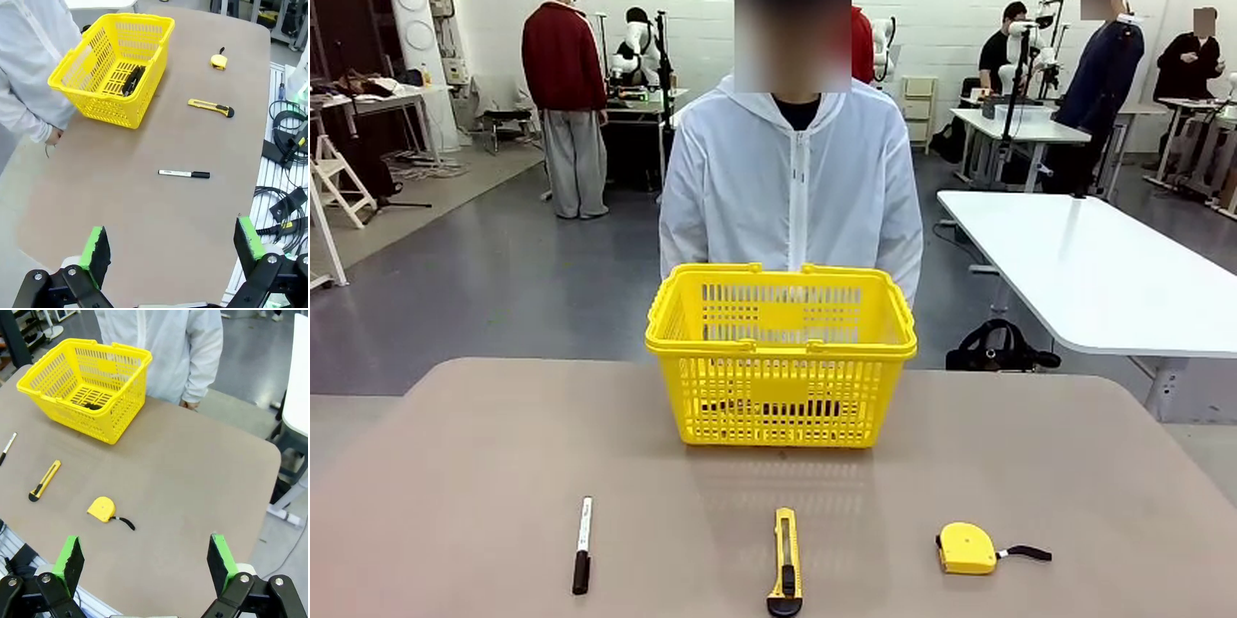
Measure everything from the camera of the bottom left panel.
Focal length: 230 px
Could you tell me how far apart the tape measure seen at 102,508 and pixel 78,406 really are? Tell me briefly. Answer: roughly 0.254 meters
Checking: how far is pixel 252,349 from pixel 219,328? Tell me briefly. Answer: Close to 2.063 meters.
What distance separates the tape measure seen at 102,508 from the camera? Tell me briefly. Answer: Close to 0.562 meters.
